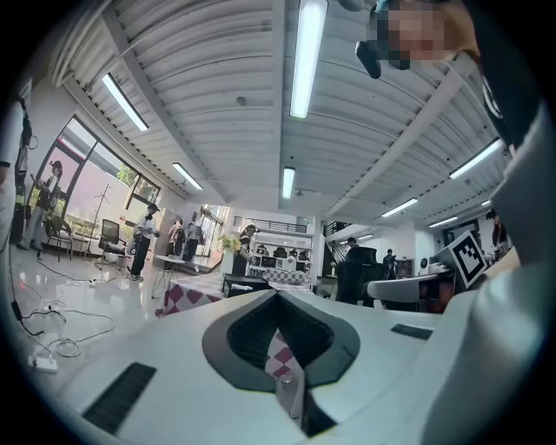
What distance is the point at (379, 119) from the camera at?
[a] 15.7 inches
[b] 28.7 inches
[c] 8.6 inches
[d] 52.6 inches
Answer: [d] 52.6 inches
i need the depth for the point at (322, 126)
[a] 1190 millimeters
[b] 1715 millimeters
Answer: [b] 1715 millimeters
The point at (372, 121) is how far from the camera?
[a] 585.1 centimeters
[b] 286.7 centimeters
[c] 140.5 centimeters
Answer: [c] 140.5 centimeters
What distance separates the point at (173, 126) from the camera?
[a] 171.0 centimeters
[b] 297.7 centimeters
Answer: [a] 171.0 centimeters
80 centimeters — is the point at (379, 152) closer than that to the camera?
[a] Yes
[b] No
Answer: [b] No
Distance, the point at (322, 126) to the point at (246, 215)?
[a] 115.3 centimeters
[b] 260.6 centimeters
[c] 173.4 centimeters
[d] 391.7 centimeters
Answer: [d] 391.7 centimeters
